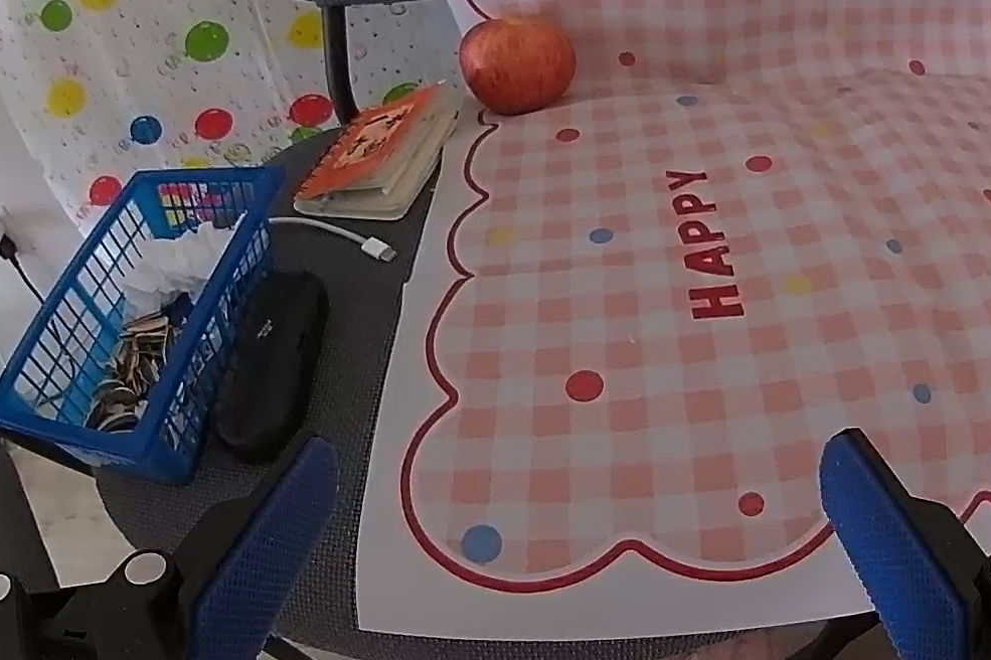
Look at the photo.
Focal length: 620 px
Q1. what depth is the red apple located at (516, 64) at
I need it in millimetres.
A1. Approx. 398mm.

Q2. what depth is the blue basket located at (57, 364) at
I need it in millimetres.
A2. Approx. 217mm.

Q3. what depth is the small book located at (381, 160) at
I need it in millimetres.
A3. Approx. 344mm.

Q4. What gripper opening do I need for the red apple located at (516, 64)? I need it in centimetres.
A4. Approx. 7.9cm.

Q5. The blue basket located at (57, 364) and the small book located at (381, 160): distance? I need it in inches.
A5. Approx. 8.4in.

